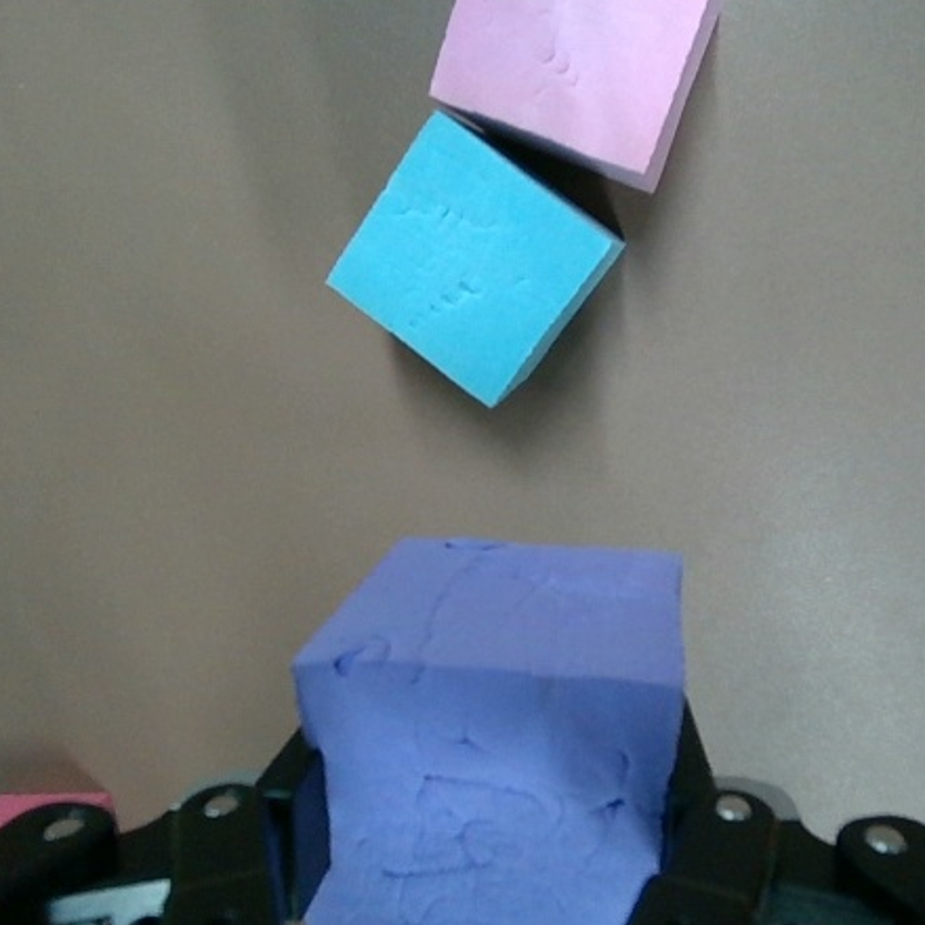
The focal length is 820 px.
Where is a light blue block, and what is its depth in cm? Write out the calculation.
Location: (467, 261)
Endpoints: (407, 345), (530, 177)
Apparent size = sqrt((530 - 407)**2 + (345 - 177)**2) = 208 px
True size ~ 5.8 cm
Distance = focal length * true size / apparent size = 820 * 5.8 / 208 = 22.9 cm
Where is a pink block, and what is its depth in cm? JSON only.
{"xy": [579, 36], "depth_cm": 20.9}
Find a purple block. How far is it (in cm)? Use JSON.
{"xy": [490, 694], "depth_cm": 12.2}
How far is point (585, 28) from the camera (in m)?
0.21
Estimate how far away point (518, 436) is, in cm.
29.9
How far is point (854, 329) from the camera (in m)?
0.27
